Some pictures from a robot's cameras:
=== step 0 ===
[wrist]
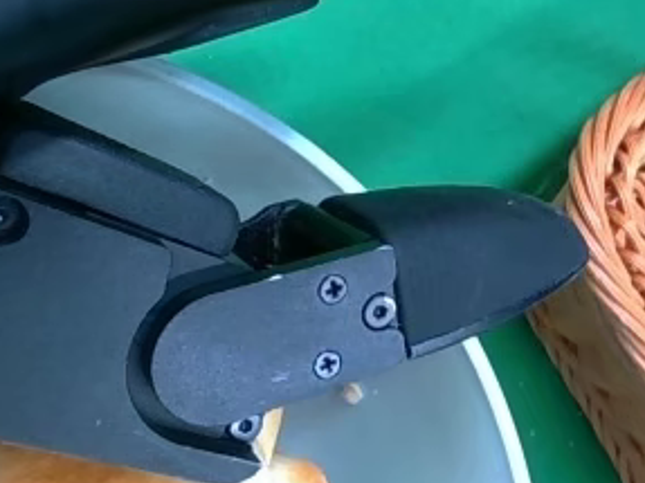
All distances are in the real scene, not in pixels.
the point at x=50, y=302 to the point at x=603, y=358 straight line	20cm.
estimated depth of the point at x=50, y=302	9cm.
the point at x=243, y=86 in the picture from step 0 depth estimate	27cm.
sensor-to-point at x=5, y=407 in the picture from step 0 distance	9cm.
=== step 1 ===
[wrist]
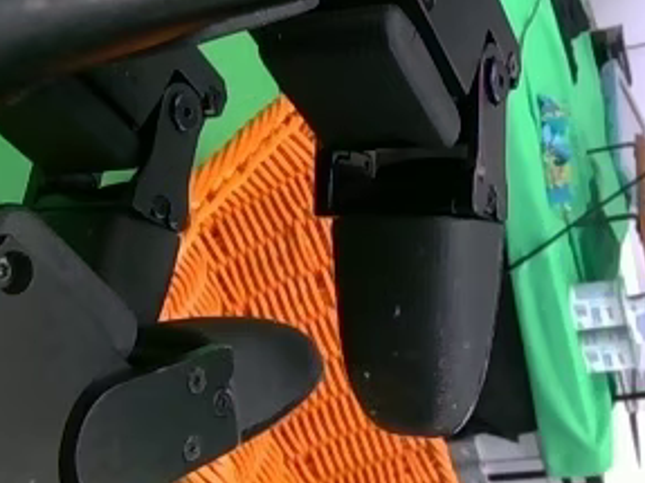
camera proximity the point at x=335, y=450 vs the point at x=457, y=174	The point at x=457, y=174.
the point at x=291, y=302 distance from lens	44cm.
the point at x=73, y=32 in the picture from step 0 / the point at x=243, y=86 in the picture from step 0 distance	19cm.
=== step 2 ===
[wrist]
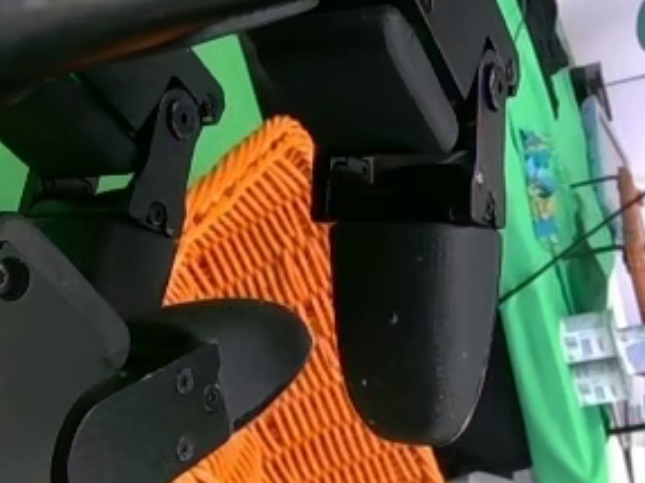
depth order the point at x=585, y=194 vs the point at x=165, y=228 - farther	The point at x=585, y=194.
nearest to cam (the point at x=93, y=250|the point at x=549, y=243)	The point at x=93, y=250.
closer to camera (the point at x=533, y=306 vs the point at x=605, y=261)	The point at x=533, y=306.
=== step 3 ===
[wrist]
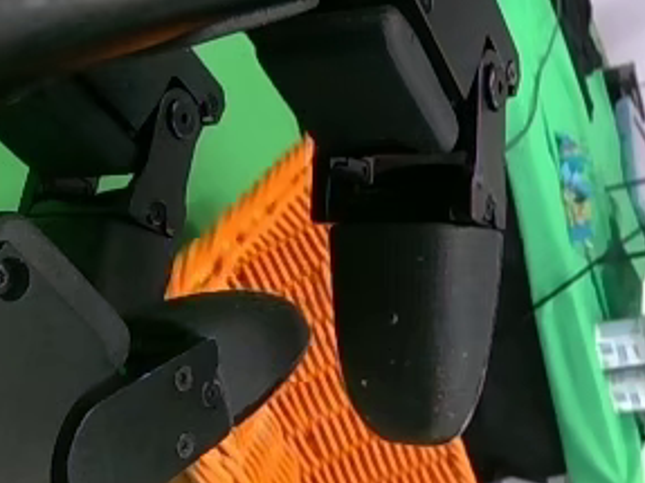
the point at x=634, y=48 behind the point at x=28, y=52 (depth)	185cm.
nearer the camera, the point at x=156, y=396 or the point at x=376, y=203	The point at x=156, y=396.
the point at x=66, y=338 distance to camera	10cm.
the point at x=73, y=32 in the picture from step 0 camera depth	7cm.
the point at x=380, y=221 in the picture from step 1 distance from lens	13cm.
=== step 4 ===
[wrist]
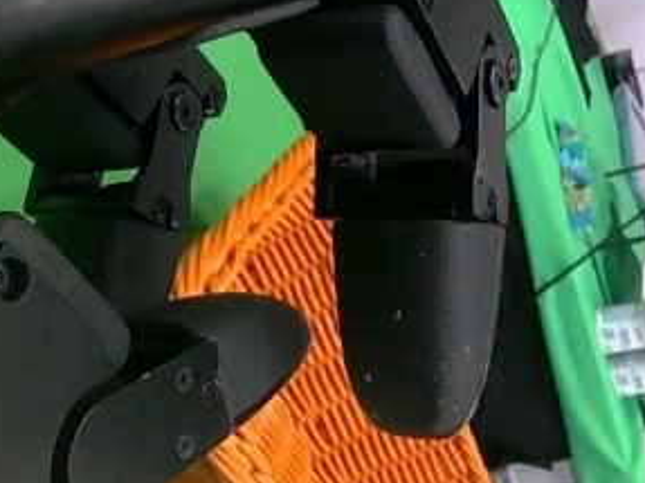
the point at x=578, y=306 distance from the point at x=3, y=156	71cm.
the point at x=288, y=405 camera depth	45cm.
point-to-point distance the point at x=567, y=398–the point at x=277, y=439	58cm.
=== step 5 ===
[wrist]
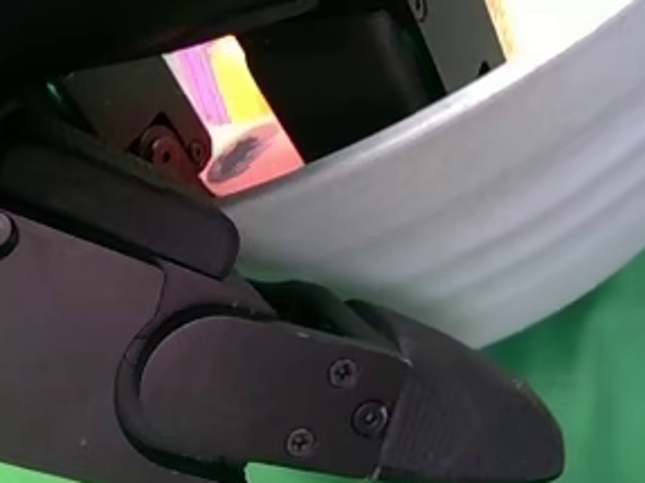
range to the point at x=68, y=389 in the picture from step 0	9cm.
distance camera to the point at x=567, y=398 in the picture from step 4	93cm.
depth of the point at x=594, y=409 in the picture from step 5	17cm.
